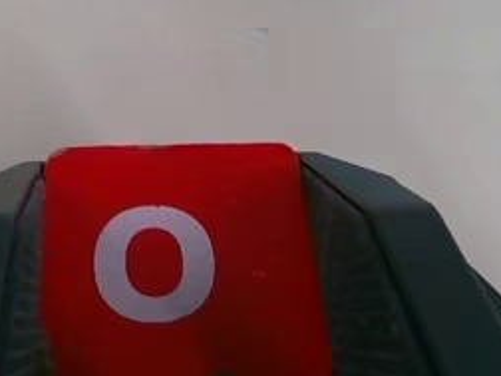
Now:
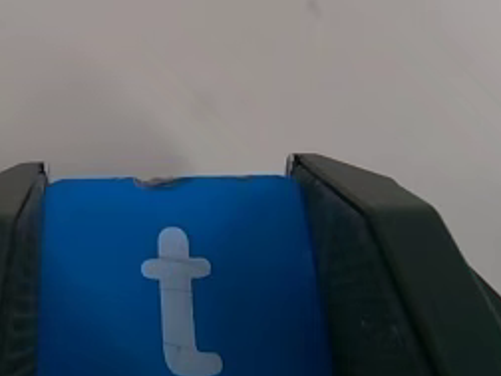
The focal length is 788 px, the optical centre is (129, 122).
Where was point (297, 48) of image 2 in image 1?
out of view
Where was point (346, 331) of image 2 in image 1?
on the gripper
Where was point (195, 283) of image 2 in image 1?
moved
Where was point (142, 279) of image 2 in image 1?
moved
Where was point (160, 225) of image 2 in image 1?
moved
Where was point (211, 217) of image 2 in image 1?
moved
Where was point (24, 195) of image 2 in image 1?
on the gripper
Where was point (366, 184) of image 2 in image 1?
on the gripper
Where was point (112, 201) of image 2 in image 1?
moved
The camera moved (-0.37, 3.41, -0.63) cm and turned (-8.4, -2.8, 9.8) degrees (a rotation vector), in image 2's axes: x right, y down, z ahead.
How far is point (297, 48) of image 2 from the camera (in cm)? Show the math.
Same point in image 1: out of view, so can't triangulate
Estimated depth ≈ 14.5 cm
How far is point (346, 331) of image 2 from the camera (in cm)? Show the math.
Same point in image 1: it moves with the camera, so can't triangulate
Estimated depth ≈ 8.0 cm
